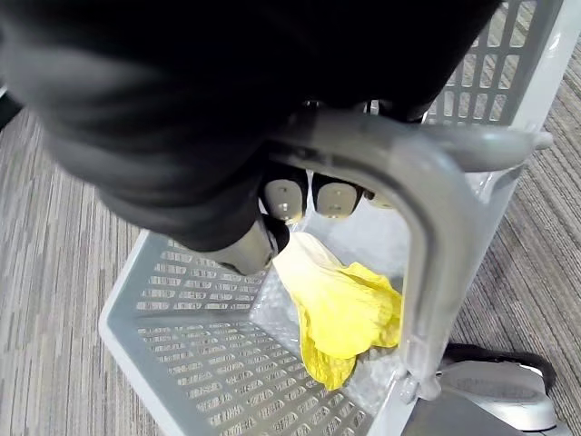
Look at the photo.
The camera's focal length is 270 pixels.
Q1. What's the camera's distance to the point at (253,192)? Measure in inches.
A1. Maybe 2.8 inches.

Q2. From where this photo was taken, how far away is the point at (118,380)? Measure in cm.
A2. 72.9 centimetres.

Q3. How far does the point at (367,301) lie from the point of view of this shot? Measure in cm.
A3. About 31.5 centimetres from the camera.

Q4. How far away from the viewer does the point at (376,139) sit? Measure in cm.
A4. The camera is 6.5 centimetres from the point at (376,139).

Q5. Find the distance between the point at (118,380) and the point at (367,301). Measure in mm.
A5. Roughly 753 millimetres in a straight line.

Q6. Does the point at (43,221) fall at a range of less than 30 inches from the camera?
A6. no

